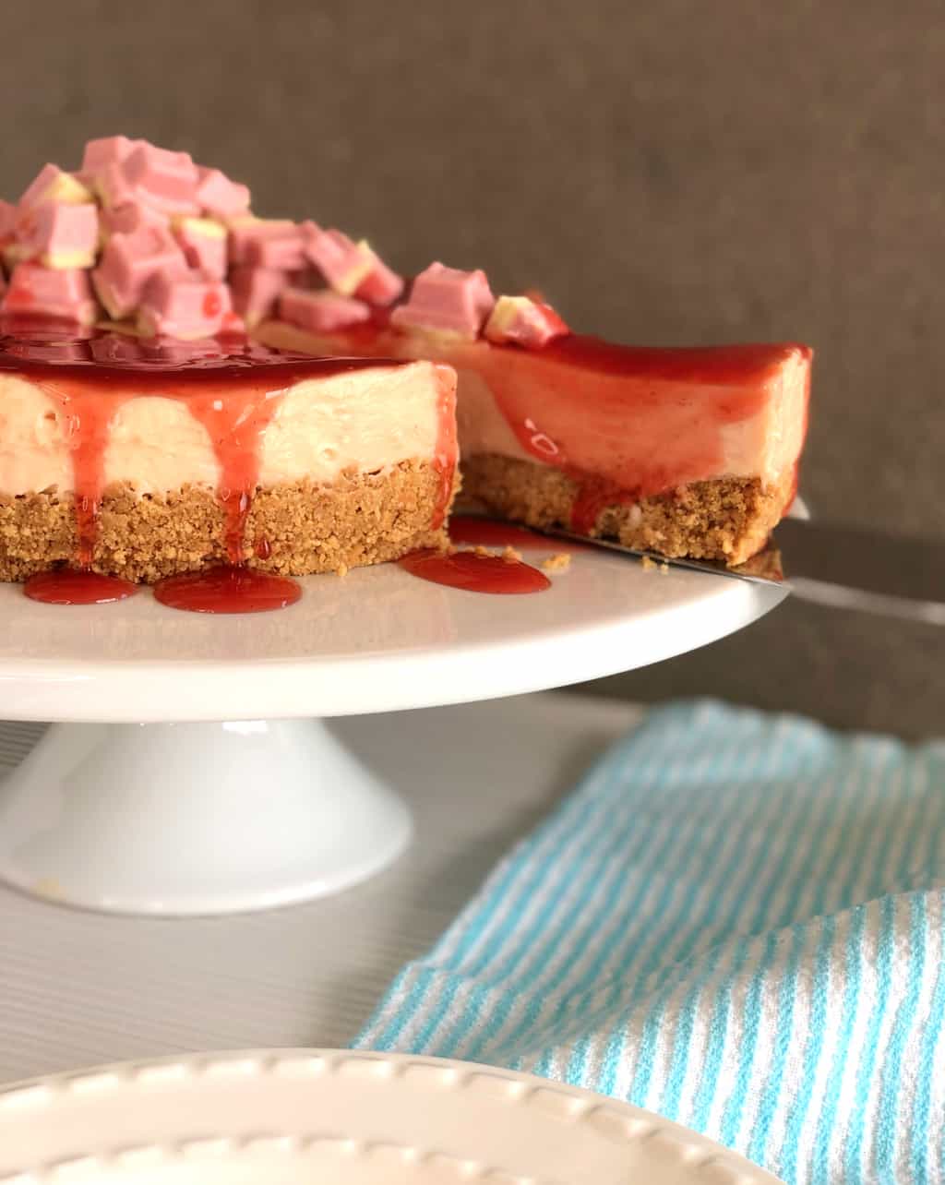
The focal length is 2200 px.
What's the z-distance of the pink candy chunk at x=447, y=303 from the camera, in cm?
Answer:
about 42.9 centimeters
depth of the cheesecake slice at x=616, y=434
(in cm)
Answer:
about 41.4 centimeters
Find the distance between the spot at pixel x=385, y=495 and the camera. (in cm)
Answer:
about 40.0 centimeters
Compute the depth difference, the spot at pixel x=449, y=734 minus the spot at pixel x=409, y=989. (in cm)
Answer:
about 13.0 centimeters
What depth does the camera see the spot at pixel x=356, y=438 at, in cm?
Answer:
about 39.4 centimeters
